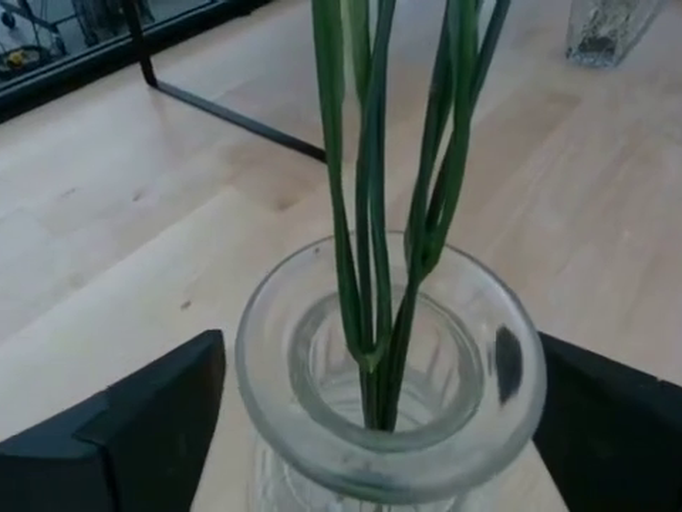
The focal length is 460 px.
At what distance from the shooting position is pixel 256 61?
42.2 centimetres

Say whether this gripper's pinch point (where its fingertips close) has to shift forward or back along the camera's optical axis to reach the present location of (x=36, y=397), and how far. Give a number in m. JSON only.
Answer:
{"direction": "forward", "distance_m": 0.098}

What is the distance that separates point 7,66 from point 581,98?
2.579 metres

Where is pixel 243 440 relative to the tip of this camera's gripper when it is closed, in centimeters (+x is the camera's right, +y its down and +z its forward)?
(-4.7, 6.0, 8.6)

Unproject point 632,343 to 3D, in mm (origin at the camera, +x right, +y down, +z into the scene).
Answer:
(140, 42, 227)

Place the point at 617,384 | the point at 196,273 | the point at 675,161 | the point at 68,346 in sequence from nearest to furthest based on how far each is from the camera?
the point at 617,384, the point at 68,346, the point at 196,273, the point at 675,161

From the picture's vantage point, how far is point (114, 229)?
11.03 inches

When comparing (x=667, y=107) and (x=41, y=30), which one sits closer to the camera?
(x=667, y=107)

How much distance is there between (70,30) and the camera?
2196 millimetres

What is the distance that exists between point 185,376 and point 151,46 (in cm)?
44.6

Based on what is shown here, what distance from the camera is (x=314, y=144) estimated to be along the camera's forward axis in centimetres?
33.6

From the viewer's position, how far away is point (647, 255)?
26.3 centimetres

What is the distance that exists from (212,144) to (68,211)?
10.9cm

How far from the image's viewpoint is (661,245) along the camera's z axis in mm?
268

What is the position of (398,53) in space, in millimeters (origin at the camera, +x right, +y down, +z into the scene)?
(52, -185, 424)

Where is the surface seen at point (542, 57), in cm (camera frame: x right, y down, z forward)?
(17.7, -17.5, 41.4)

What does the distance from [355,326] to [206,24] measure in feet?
1.575

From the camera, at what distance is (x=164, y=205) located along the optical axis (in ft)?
0.968

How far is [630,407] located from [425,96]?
343 millimetres

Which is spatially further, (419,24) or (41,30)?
(41,30)

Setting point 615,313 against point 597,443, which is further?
point 615,313

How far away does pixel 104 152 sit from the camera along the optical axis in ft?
1.096

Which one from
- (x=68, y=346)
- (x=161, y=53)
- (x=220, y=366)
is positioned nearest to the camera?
(x=220, y=366)

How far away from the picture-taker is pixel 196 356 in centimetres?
8.8

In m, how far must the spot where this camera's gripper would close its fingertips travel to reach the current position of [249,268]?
0.160

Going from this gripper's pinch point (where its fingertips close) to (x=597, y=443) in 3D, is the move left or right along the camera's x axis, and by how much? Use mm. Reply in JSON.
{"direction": "right", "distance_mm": 38}

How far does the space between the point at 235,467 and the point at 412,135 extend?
25.2 centimetres
